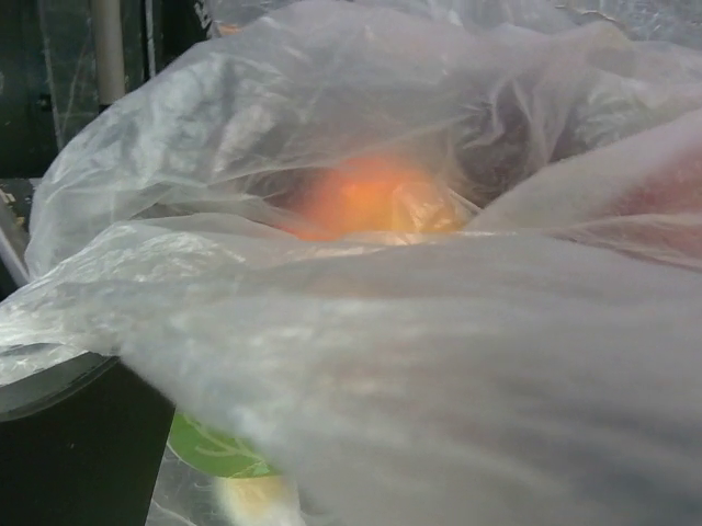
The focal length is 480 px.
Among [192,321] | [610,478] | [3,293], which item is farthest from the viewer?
[3,293]

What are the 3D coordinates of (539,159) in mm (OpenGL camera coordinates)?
(74, 41, -189)

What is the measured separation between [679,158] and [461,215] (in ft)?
0.252

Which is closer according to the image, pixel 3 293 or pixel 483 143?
pixel 483 143

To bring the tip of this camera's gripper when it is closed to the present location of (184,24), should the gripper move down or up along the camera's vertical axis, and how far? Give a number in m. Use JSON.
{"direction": "up", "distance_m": 0.084}

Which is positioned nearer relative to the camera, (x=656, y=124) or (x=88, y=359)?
(x=88, y=359)

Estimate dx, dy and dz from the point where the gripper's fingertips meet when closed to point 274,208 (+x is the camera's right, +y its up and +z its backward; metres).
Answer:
(-0.020, 0.037, -0.022)

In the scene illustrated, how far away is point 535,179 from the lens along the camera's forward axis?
6.97 inches

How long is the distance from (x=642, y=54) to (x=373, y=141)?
4.34 inches

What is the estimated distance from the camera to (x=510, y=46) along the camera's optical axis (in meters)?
0.196

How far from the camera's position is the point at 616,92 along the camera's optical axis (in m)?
0.187

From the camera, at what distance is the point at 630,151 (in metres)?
0.174

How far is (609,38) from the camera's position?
7.61 inches

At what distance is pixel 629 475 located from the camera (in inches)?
2.81

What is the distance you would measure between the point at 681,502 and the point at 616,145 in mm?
145

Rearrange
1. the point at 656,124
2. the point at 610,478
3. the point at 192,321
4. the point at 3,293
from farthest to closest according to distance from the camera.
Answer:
the point at 3,293 > the point at 656,124 > the point at 192,321 > the point at 610,478

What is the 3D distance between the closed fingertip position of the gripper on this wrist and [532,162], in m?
0.106

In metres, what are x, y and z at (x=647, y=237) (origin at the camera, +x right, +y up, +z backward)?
(0.102, 0.009, -0.166)

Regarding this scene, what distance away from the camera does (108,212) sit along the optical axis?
12.6cm

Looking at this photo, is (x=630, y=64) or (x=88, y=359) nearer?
(x=88, y=359)

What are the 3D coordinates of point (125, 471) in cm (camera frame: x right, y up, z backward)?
(-5.0, -4.7, -10.3)

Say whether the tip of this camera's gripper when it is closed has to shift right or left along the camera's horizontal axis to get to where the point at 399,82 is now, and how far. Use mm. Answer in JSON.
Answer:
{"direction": "right", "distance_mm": 27}

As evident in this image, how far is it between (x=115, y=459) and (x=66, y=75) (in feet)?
0.297

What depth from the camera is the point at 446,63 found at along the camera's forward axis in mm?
190

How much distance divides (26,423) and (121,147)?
0.082 metres

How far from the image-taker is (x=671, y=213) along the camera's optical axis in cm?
17.0
